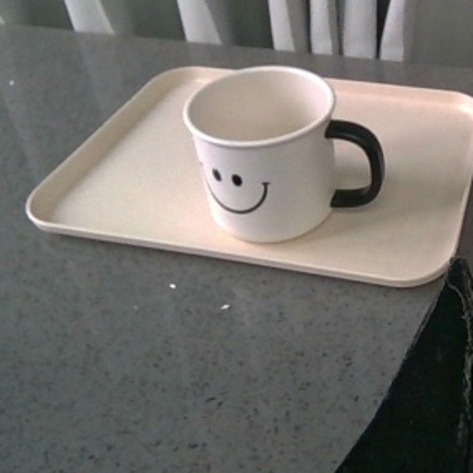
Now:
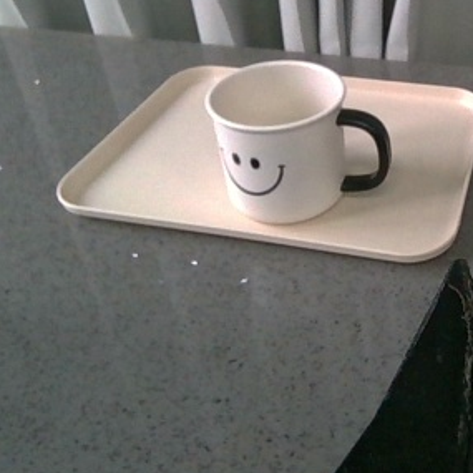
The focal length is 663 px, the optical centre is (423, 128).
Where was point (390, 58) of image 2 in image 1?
[385, 58]
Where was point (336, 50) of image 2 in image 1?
[327, 49]
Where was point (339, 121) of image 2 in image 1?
[328, 134]
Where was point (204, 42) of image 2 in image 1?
[190, 40]
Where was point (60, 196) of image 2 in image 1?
[29, 212]
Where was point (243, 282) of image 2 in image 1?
[224, 309]
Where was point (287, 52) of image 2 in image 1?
[277, 50]
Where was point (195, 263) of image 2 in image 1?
[173, 286]
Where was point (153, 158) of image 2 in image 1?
[132, 168]
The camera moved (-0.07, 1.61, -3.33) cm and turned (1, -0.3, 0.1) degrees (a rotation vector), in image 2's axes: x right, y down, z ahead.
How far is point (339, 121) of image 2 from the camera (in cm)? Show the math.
Match in image 1: (328, 134)
Lens distortion: small
With the camera's turn undone = (328, 134) rotated by (-1, 0.3, -0.1) degrees = (332, 146)
Parallax in y = 146 − 121 = 25 px
Pixels from centre = 146 − 128 = 18 px
Depth = (focal length × move down − pixels from centre × move ahead) ÷ parallax = (663 × 1.61 − 18 × (-3.33)) ÷ 25 = (1067.43 − (-59.94)) ÷ 25 = 1127.37 ÷ 25 = 45.1 cm
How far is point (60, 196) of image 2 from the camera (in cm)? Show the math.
Match in image 1: (29, 212)
Lens distortion: too large to triangulate
Depth ≈ 48.9 cm
